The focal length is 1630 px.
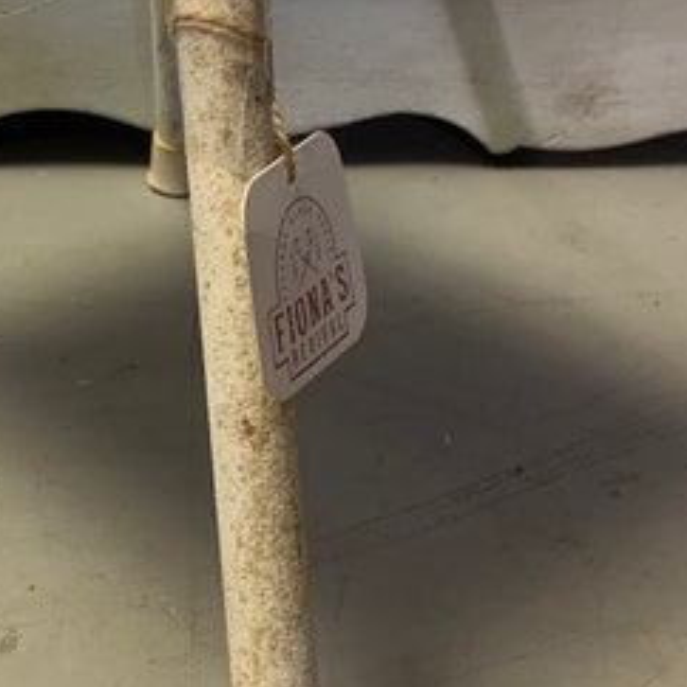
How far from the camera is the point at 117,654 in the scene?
0.63m

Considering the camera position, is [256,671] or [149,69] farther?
[149,69]

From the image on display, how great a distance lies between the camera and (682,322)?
89 cm

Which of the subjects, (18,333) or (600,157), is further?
(600,157)

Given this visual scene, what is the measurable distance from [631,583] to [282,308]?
0.93 ft

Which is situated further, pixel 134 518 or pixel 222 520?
pixel 134 518

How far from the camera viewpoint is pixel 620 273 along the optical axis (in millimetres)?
942

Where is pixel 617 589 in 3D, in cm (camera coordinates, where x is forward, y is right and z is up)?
(68, 11, -10)

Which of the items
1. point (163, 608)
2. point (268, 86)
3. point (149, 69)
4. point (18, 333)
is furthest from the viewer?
point (149, 69)

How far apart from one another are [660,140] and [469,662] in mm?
567

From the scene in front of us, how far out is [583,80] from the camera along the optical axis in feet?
3.45

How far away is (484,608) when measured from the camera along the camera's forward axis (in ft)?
2.19

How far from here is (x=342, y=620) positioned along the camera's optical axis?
0.66 metres

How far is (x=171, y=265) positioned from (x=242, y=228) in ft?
1.61

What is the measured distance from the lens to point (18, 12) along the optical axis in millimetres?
996

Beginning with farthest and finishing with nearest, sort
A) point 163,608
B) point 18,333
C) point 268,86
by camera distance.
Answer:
point 18,333 > point 163,608 > point 268,86

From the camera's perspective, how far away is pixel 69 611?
2.14 ft

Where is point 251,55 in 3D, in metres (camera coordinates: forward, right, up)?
(0.44, -0.02, 0.08)

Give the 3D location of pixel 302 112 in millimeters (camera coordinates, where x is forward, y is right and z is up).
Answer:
(1047, -26, 149)

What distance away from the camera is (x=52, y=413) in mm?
782

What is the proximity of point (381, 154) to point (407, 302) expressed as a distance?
224 millimetres

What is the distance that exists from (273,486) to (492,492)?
28cm

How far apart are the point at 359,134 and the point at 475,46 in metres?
0.13
